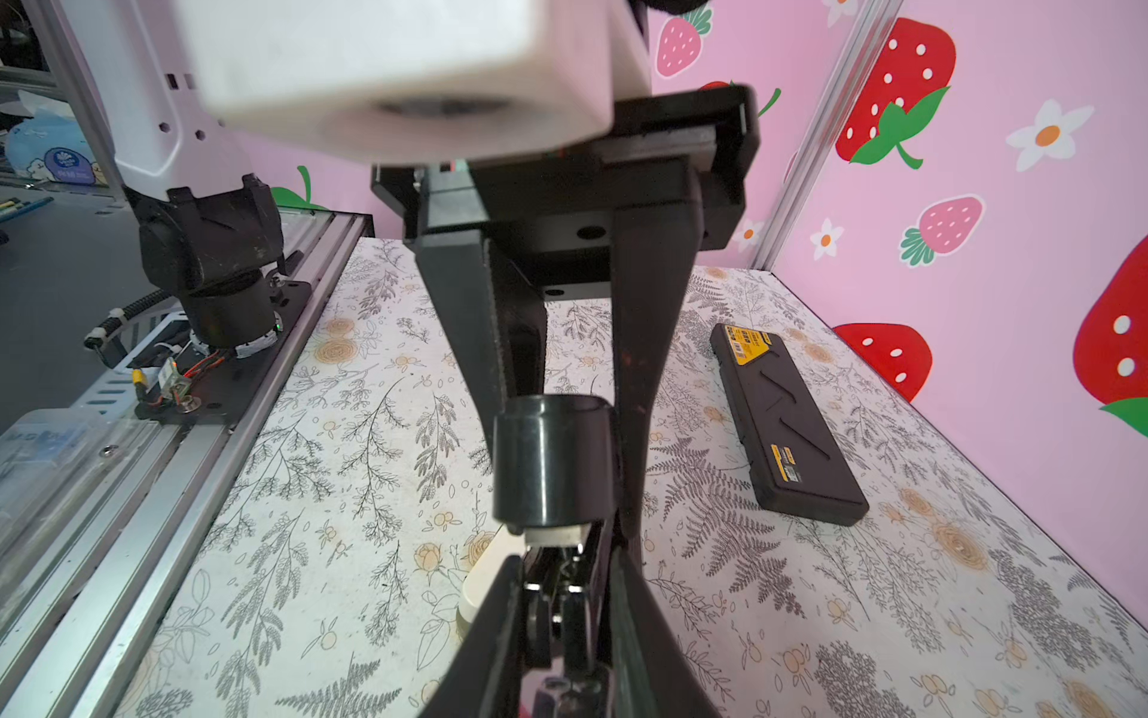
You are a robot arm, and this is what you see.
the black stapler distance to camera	8 cm
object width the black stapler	3 cm
